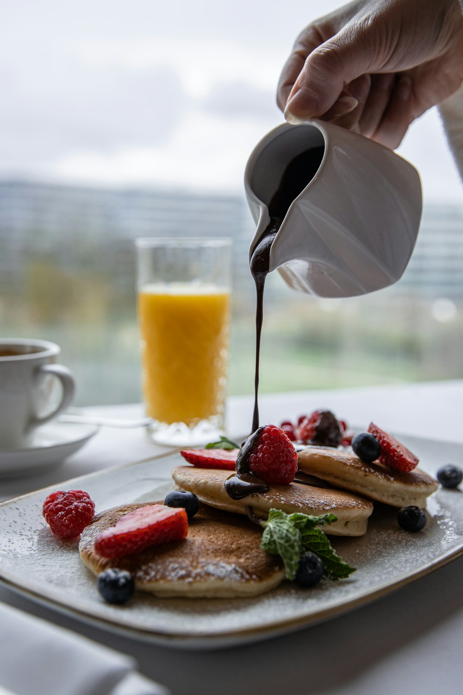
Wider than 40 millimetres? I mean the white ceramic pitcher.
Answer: yes
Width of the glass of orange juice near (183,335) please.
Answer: approximately 57 millimetres
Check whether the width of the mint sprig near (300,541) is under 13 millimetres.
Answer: no
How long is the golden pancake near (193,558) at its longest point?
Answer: approximately 81 millimetres
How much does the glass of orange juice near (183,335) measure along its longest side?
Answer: approximately 139 millimetres
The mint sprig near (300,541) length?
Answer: approximately 43 millimetres
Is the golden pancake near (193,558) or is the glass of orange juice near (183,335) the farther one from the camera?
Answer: the glass of orange juice
